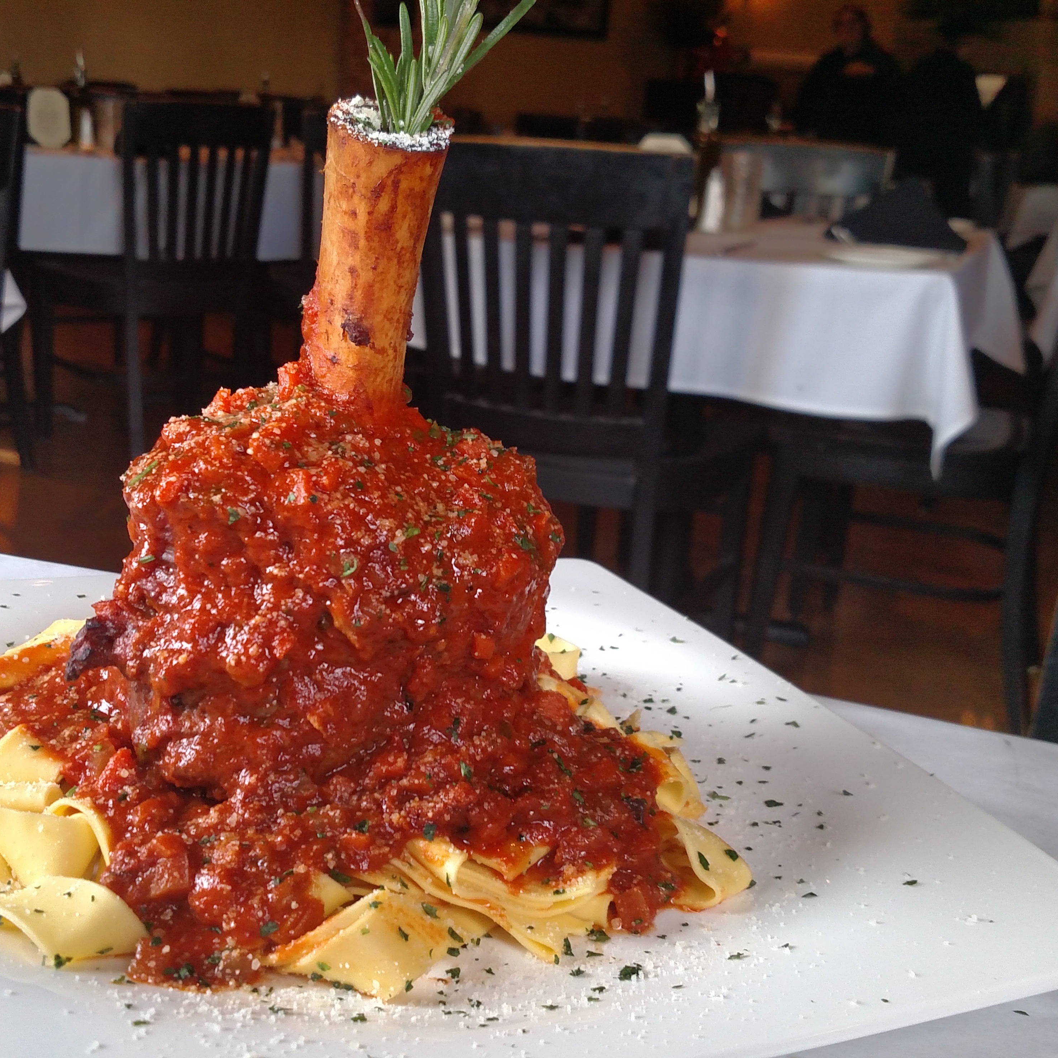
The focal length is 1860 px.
> In terms of distance from the camera, by what margin does the glass bottle on table at pixel (706,138) exceed the small white plate at pixel (883,256)?
Something like 0.677 m.
> Along the viewing direction, how far away is the spot at pixel (467,733)?
Roughly 1.145 m from the viewpoint.
> Could you tell me how far apart the spot at pixel (467,733) and the small white plate at pixel (883,256) really are?
Around 1.715 m, point to point.
> From the camera, how far is the spot at pixel (215,844)?
Roughly 1.082 m from the viewpoint.
